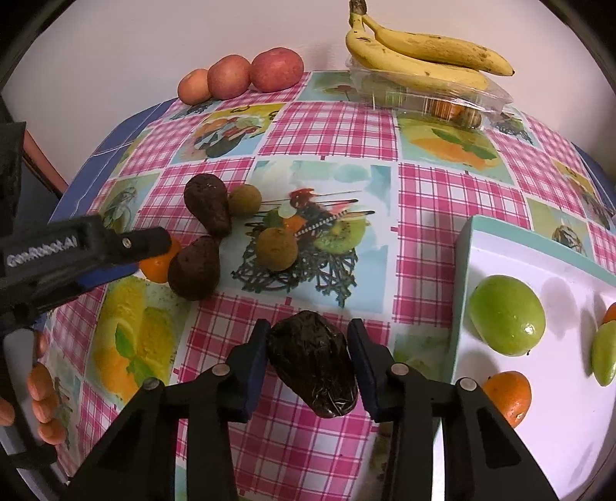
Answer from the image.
distance camera point (338, 173)
Answer in m. Leave out the unit.
0.175
What's the range from the camera to point (191, 79), in m? Leave out the unit.
0.269
How far is point (338, 173) away from point (226, 325), in m? Leave out the unit.
0.138
How far back from the lens is point (226, 325), in m? Leave out the unit.
0.139
depth of point (217, 340)
Answer in m. Leave out the unit.
0.136
